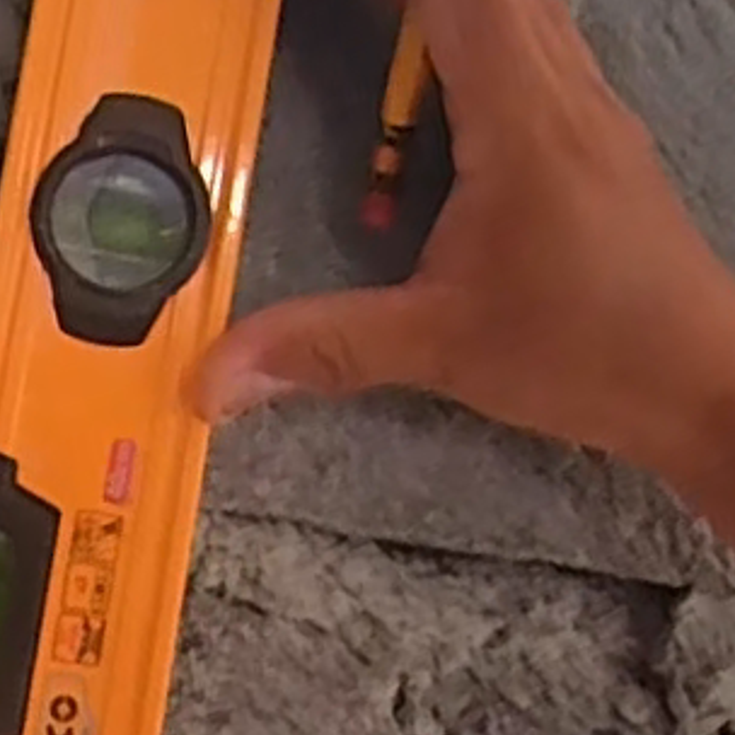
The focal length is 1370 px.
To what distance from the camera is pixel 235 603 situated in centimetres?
36.2

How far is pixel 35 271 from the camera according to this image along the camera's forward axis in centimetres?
32.2

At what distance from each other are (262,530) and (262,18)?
0.435 feet

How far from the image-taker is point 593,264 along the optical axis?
32.1cm

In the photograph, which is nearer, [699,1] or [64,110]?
[64,110]

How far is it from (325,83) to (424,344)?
0.088 meters

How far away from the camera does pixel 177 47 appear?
33.3cm

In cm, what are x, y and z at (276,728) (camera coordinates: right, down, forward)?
(-2.4, 9.4, 36.2)

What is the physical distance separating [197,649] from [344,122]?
14.7 cm

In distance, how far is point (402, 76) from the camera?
0.336 metres

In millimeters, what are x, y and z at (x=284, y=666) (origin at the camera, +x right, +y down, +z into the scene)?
(-22, 78, 364)

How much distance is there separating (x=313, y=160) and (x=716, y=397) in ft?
0.401

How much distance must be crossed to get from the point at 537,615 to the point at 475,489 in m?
0.041

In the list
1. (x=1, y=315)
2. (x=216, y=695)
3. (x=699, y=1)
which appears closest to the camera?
(x=1, y=315)

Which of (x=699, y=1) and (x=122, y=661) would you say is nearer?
(x=122, y=661)

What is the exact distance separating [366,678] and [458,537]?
0.146 feet

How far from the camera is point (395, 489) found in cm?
37.2

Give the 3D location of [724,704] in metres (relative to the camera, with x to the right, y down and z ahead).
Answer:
(0.099, 0.094, 0.400)

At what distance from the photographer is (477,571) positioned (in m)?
0.389

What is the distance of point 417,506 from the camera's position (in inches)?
14.67

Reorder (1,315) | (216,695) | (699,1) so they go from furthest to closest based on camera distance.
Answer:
(699,1), (216,695), (1,315)

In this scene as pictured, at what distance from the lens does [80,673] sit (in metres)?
0.322

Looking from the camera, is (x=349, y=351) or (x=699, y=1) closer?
(x=349, y=351)
